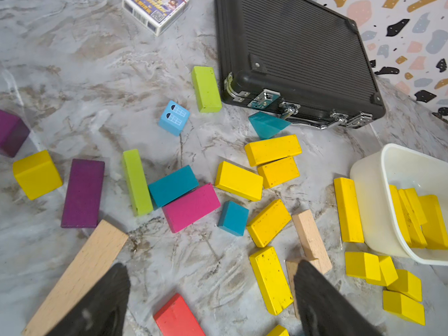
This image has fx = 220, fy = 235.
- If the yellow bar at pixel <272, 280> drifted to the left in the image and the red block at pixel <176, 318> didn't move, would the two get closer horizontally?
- Yes.
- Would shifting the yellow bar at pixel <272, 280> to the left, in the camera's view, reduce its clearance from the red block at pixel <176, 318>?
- Yes.
